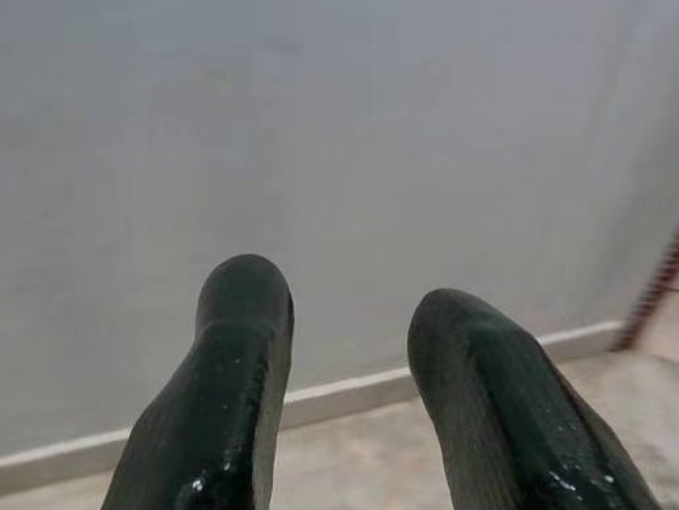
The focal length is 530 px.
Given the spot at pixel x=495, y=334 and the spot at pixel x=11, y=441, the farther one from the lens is the spot at pixel x=11, y=441.
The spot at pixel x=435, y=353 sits 0.091 metres from the camera.
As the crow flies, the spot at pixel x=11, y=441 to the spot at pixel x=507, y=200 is 0.853 metres.
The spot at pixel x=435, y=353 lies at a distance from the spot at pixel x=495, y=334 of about 0.017 metres.
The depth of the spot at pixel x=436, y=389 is 0.089 metres.
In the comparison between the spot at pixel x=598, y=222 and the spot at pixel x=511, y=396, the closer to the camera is the spot at pixel x=511, y=396.
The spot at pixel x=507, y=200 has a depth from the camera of 0.850 metres.
